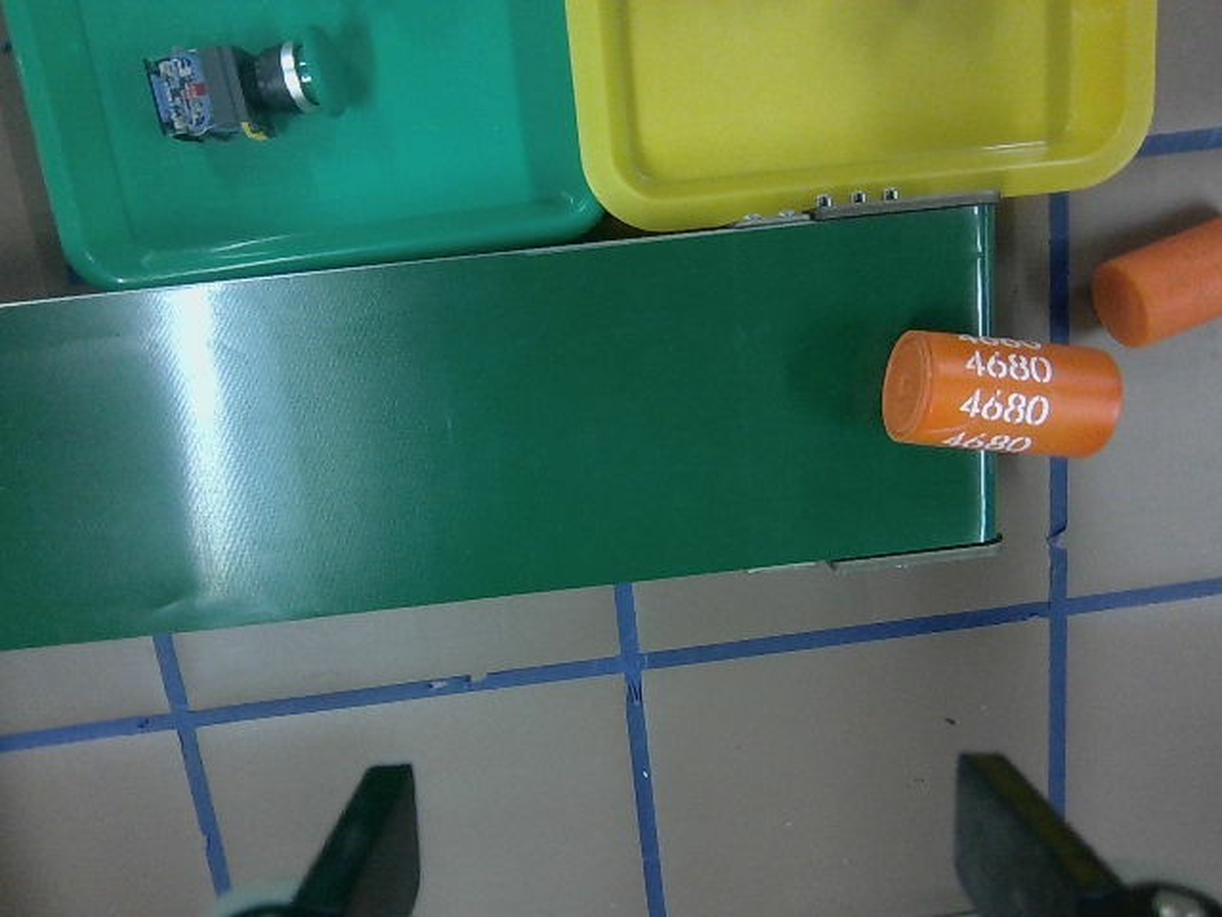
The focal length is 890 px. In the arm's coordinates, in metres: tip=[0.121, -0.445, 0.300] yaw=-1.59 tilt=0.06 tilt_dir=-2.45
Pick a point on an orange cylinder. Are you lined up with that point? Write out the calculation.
Orange cylinder: at (957, 390)
Going straight down, the gripper lands at: (622, 508)
Offset right in the picture ≈ 0.130 m
Offset up in the picture ≈ 0.052 m
Picture right, in the arm's axes = (cos(yaw), sin(yaw)) = (cos(-1.59), sin(-1.59)) = (-0.019, -1.000)
Picture up, in the arm's axes = (-sin(yaw), cos(yaw)) = (1.000, -0.019)
Move = offset right * picture right + offset up * picture up = 0.130 * (-0.019, -1.000) + 0.052 * (1.000, -0.019) = (0.050, -0.131) m
Goal = tip + move = (0.121, -0.445) + (0.050, -0.131) = (0.171, -0.576) m
Length of the move = sqrt(0.050^2 + (-0.131)^2) = 0.140 m
Lined up (within 0.02 m)? 0.140 >= 0.02, so no
